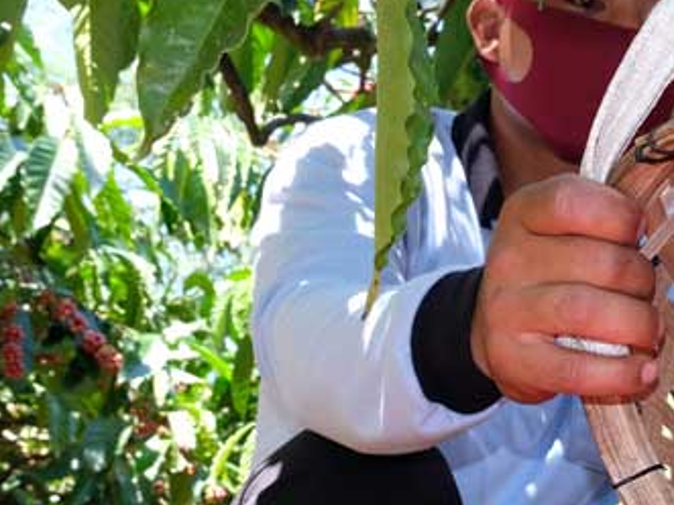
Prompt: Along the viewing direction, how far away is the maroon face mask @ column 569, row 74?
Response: 1.41 m

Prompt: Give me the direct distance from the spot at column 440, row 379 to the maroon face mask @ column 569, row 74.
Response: 0.37 m

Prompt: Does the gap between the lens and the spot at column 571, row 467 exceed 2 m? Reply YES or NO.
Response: NO

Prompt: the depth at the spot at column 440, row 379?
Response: 1.11 m

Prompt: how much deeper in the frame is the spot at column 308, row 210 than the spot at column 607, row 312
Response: 0.30 m

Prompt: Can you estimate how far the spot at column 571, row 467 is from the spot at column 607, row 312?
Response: 0.47 m

